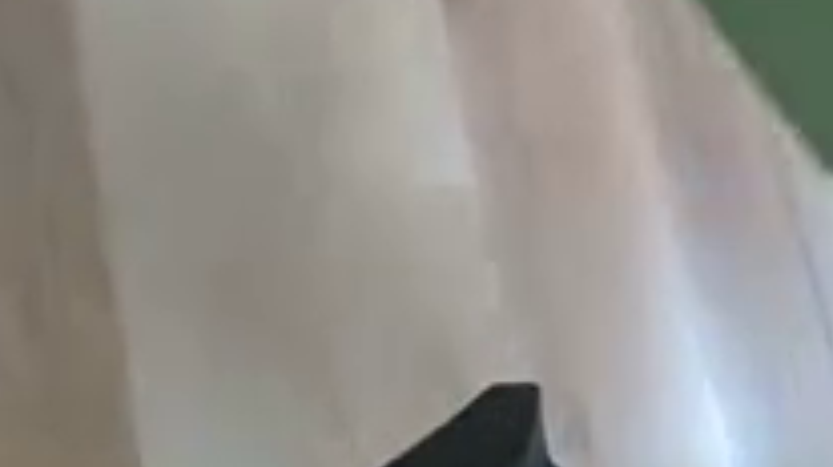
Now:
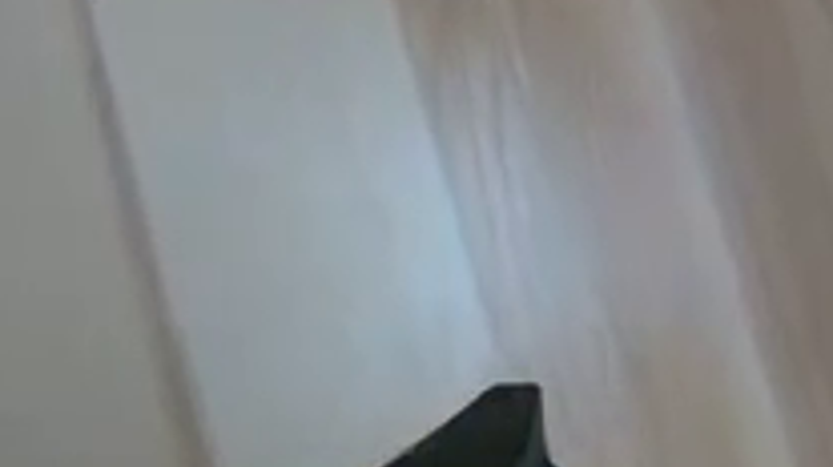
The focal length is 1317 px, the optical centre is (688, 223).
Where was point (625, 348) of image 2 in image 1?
out of view
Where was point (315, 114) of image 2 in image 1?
out of view
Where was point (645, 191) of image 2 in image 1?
out of view
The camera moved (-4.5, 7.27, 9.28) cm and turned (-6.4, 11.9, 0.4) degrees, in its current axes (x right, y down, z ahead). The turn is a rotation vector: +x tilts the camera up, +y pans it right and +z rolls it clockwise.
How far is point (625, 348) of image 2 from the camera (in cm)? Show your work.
In image 1: out of view, so can't triangulate
Depth by eye ≈ 20.9 cm
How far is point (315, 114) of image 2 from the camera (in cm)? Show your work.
In image 1: out of view, so can't triangulate
Depth by eye ≈ 19.7 cm
